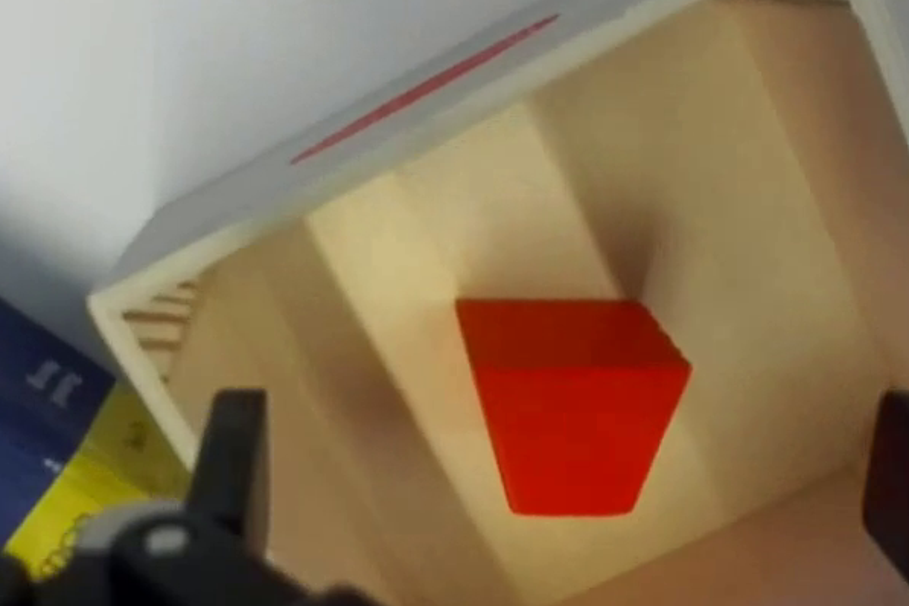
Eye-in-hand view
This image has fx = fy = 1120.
is the red-orange block thinner than 6 centimetres across yes
Where along the depth axis is the small open wooden box, counting from the camera in centimetres? Number only. 23.5
